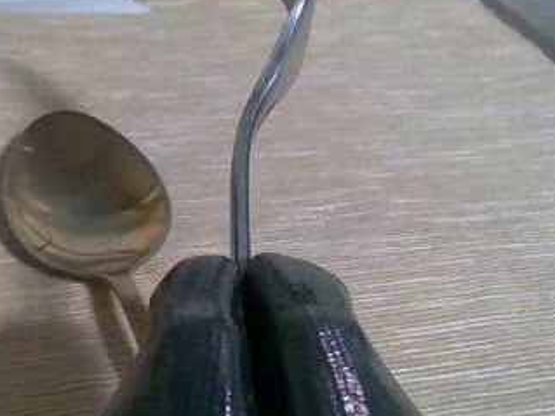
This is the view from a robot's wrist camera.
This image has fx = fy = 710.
distance from pixel column 387, row 274 to pixel column 434, row 295 (meters) = 0.012
distance from pixel column 131, row 197 to pixel column 26, row 343 (meters) = 0.052
distance from pixel column 362, row 136 to pixel column 364, row 204 (meters) = 0.035
pixel column 387, row 274-pixel column 26, row 343 closer to camera = pixel column 26, row 343
pixel column 362, row 136 depth estimate (meters) = 0.222
depth to pixel column 131, row 197 (meters) = 0.182
estimated depth of pixel column 434, row 295 (meters) = 0.169
